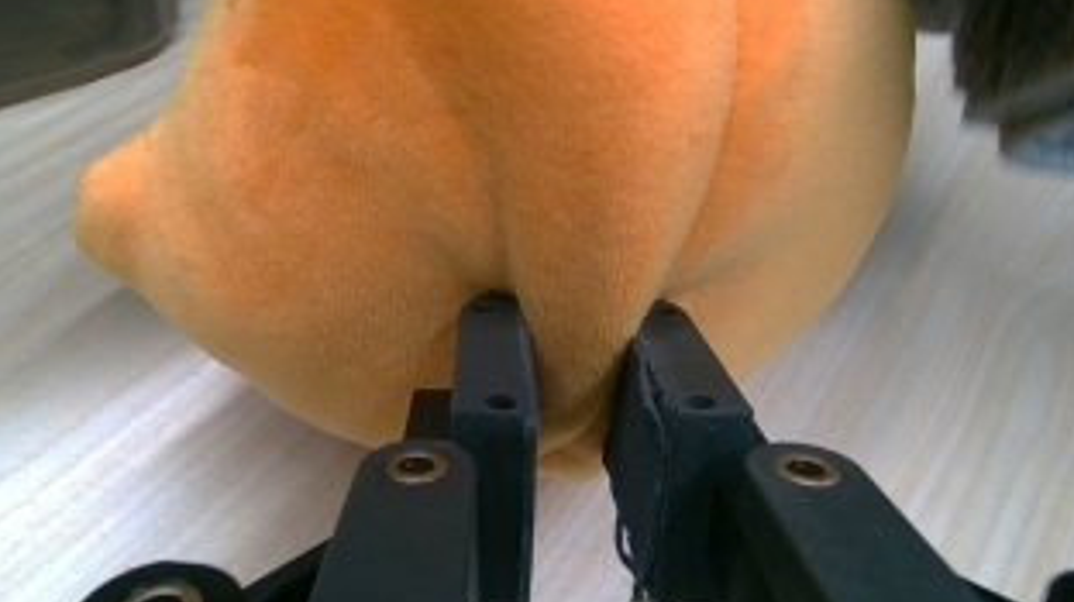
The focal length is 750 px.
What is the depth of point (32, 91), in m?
0.20
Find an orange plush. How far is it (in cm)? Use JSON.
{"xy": [555, 101], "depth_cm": 8.9}
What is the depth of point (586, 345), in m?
0.10
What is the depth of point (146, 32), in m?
0.22
